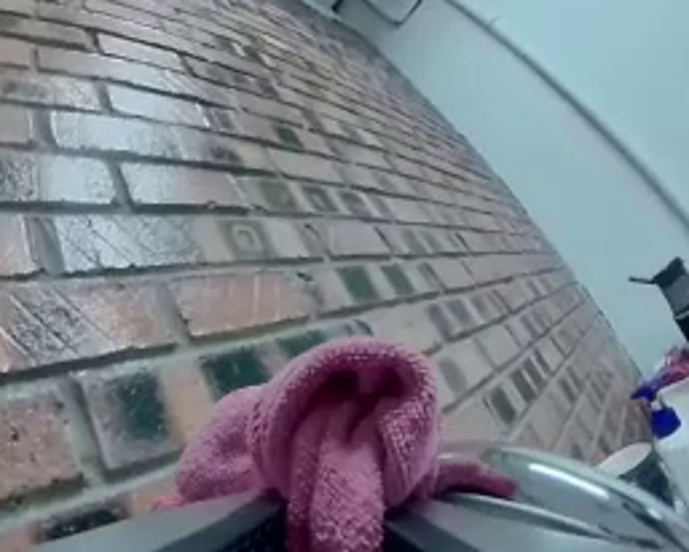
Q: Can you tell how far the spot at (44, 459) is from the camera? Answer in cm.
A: about 15.0 cm
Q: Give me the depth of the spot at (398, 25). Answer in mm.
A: about 1648 mm
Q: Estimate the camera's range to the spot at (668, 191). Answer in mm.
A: about 1070 mm
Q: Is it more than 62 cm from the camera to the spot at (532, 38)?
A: yes
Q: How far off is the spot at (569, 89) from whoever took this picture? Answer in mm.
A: about 1241 mm
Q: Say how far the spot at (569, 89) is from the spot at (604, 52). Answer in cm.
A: about 17.8 cm
